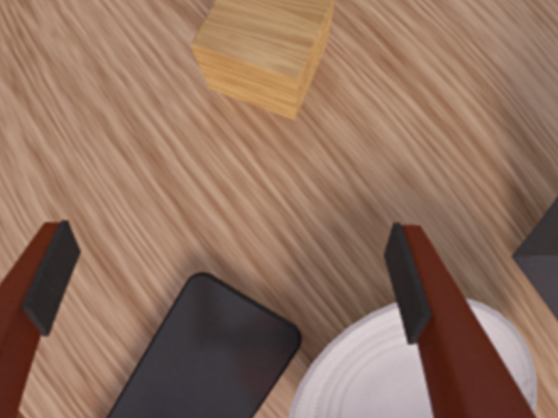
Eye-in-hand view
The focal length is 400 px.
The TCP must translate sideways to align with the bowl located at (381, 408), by 0.079 metres to the right.
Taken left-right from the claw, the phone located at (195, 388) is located 0.029 metres to the left.
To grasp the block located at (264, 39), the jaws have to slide right.
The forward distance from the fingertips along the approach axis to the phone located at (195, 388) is 0.010 metres.
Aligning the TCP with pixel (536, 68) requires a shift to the right.
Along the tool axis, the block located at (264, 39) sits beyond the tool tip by 0.109 metres.
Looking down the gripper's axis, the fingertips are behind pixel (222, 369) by 0.018 metres.
